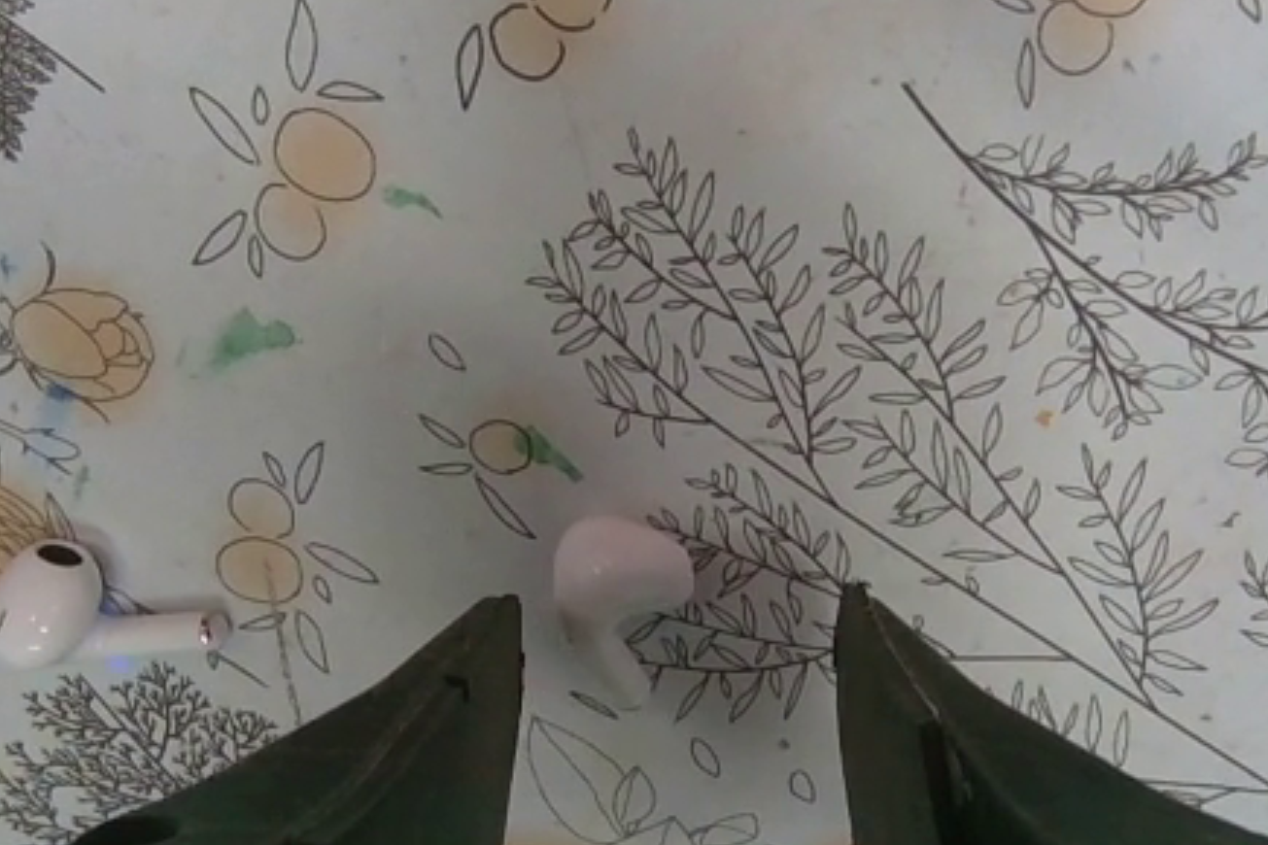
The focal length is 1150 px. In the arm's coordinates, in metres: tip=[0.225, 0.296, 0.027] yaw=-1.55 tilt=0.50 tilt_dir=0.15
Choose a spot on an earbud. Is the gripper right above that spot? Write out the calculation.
Earbud: at (619, 572)
Where the gripper would land: (684, 584)
Offset right in the image ≈ -0.009 m
Offset up in the image ≈ 0.002 m
Image right, in the arm's axes = (cos(yaw), sin(yaw)) = (cos(-1.55), sin(-1.55)) = (0.021, -1.000)
Image up, in the arm's axes = (-sin(yaw), cos(yaw)) = (1.000, 0.021)
Move = offset right · image right + offset up · image up = -0.009 · (0.021, -1.000) + 0.002 · (1.000, 0.021) = (0.002, 0.009) m
New position = tip + move = (0.225, 0.296) + (0.002, 0.009) = (0.227, 0.305) m
Length of the move = √(0.002² + 0.009²) = 0.009 m
Lined up (within 0.02 m)? 0.009 < 0.02, so yes
